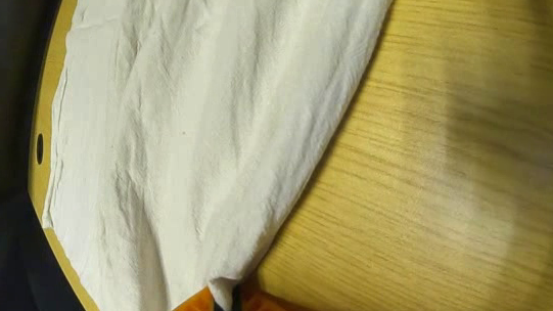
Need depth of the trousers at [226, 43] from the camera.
Around 125 millimeters
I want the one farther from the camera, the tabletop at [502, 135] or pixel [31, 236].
Pixel [31, 236]
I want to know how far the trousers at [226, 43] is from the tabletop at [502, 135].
Around 107 millimeters
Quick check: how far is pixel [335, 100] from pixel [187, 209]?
Around 85 millimeters
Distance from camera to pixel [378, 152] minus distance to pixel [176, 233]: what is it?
Around -51 millimeters
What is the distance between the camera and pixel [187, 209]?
Around 141 millimeters
